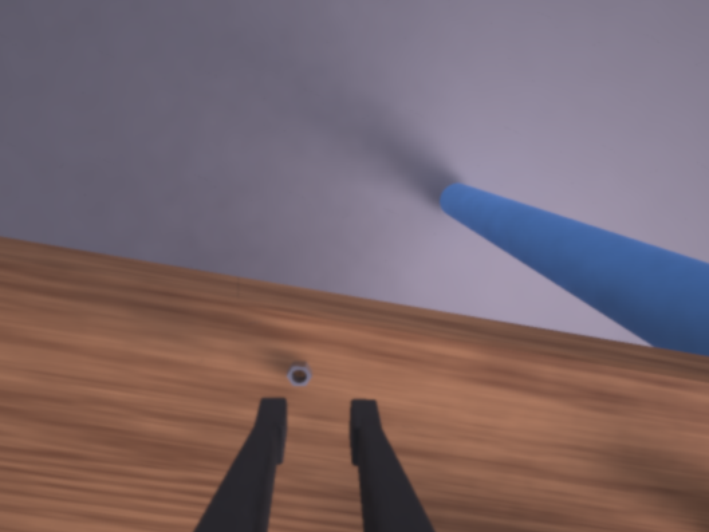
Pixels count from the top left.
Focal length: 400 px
<question>How far into the scene is the spot at pixel (487, 458), counting from the camera? Measure in mm. Reply in plain English.</question>
<answer>It's about 198 mm away.</answer>
<question>Estimate how far the spot at pixel (247, 385) lies from the nut near (299, 379) in the physical scene. Measure in mm. Reply in plain English.</question>
<answer>Roughly 25 mm.</answer>
<question>Please estimate how far the spot at pixel (173, 166) lies from the spot at pixel (216, 133). Measure in mm. Reply in plain English.</question>
<answer>148 mm</answer>
<question>What is the depth value of the nut near (299, 379)? Measure in mm. Reply in plain English.</question>
<answer>That's 177 mm.</answer>
<question>How much distance separates the camera from the spot at pixel (247, 385)? Measure in mm. Reply in plain English.</question>
<answer>It's 180 mm away.</answer>
<question>Estimate the camera's range to the spot at pixel (410, 56). Measure in mm. Reply in plain English.</question>
<answer>Close to 998 mm.</answer>
<question>Depth to the spot at pixel (280, 251), please. Measure in mm. Reply in plain English.</question>
<answer>The spot at pixel (280, 251) sits about 1123 mm away.</answer>
